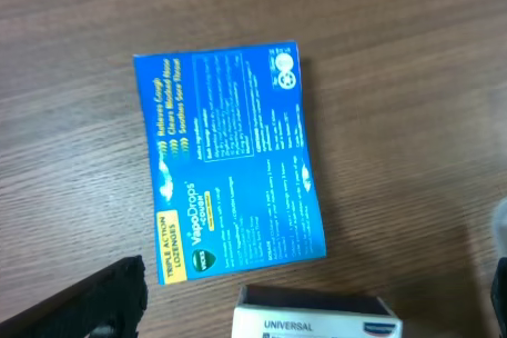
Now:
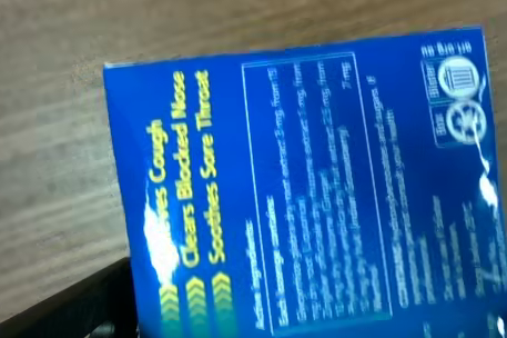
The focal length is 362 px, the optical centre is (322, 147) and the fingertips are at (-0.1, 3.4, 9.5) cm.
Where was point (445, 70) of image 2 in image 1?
[278, 59]
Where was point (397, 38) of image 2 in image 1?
[259, 46]
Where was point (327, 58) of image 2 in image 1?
[229, 54]
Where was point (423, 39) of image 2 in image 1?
[270, 46]
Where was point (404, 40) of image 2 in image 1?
[262, 47]
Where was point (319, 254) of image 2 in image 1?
[224, 130]
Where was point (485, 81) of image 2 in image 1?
[296, 63]
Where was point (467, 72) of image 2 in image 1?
[288, 60]
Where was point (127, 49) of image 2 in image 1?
[137, 48]
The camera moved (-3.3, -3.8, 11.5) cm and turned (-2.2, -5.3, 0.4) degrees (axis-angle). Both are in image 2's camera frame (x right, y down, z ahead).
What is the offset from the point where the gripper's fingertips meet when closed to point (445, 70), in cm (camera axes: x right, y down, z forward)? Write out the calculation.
Same point in image 1: (278, 59)
Lens distortion: small
Corrected for the turn = (278, 59) rotated by (2.2, 5.3, -0.4) degrees = (311, 45)
Parallax in x = 311 - 445 = -134 px
Pixels from centre = 311 - 322 = -11 px
Depth = (focal length * move right - pixels from centre * move ahead) / parallax = (362 * (-3.3) - (-11) * 11.5) / (-134) = (-1194.6 - (-126.5)) / (-134) = -1068.1 / (-134) = 8.0 cm
Right of the camera = (x - centre x) * depth / focal length = (445 - 322) * 8.0 / 362 = 2.7 cm
Down from the camera = (y - centre y) * depth / focal length = (70 - 147) * 8.0 / 362 = -1.7 cm
Offset = (right, down, depth) - fingertips = (2.7, -1.7, 8.0) - (-0.1, 3.4, 9.5) = (2.8, -5.1, -1.5) cm
Would closing now pinch that exact spot? no
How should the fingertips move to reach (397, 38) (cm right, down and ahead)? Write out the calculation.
Same point in image 1: (259, 46)
Lens distortion: small
Corrected for the turn = (259, 46) rotated by (2.2, 5.3, -0.4) degrees = (292, 32)
Parallax in x = 292 - 397 = -105 px
Pixels from centre = 292 - 322 = -30 px
Depth = (focal length * move right - pixels from centre * move ahead) / parallax = (362 * (-3.3) - (-30) * 11.5) / (-105) = (-1194.6 - (-345)) / (-105) = -849.6 / (-105) = 8.1 cm
Right of the camera = (x - centre x) * depth / focal length = (397 - 322) * 8.1 / 362 = 1.7 cm
Down from the camera = (y - centre y) * depth / focal length = (38 - 147) * 8.1 / 362 = -2.4 cm
Offset = (right, down, depth) - fingertips = (1.7, -2.4, 8.1) - (-0.1, 3.4, 9.5) = (1.8, -5.8, -1.4) cm
Would closing now pinch that exact spot? no
